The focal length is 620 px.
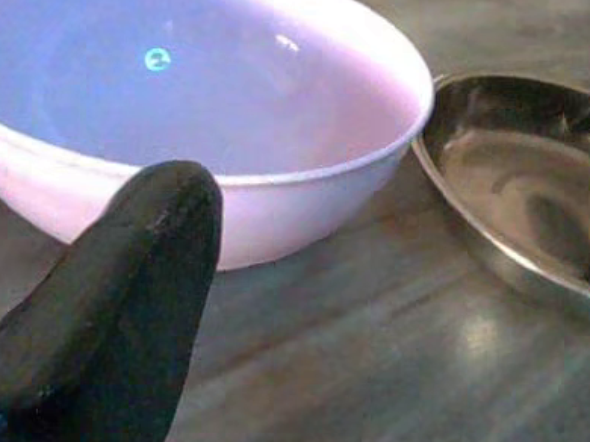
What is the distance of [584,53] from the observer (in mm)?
424

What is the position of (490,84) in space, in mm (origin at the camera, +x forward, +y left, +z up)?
(286, -96, 66)

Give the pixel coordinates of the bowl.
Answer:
[161,91]

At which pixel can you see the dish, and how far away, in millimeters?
[521,197], 252 millimeters

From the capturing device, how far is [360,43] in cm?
23.1

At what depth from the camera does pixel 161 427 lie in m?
0.080

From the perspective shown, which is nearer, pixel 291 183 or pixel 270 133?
pixel 291 183

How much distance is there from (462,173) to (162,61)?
130 millimetres

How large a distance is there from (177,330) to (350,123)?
15.4 cm

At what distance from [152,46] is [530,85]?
18.0 cm

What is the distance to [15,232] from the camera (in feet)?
0.652

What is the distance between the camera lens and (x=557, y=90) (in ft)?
0.951

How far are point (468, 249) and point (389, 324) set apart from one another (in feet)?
0.153

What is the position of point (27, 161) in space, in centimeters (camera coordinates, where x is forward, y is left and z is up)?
(13.9, 5.7, 1.3)

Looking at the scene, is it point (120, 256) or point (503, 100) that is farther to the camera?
point (503, 100)

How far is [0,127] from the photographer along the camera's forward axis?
13.7cm

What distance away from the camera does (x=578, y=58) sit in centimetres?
41.4

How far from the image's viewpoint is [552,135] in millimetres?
289

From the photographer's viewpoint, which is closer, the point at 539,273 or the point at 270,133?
the point at 539,273
